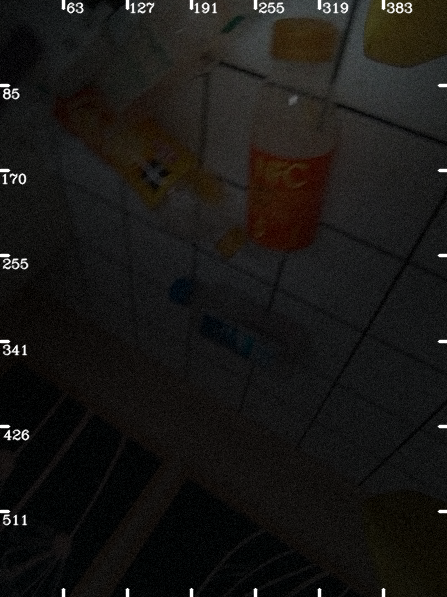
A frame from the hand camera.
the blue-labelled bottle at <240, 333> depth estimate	450 mm.
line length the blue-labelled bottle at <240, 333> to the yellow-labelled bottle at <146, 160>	193 mm.
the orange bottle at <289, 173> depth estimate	288 mm.
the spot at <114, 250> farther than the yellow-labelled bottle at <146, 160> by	215 mm.
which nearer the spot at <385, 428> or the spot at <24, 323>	The spot at <385, 428>.
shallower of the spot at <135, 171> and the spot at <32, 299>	The spot at <135, 171>.
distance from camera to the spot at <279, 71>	266 mm.
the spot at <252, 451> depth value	688 mm.
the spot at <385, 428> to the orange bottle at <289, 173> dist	354 mm.
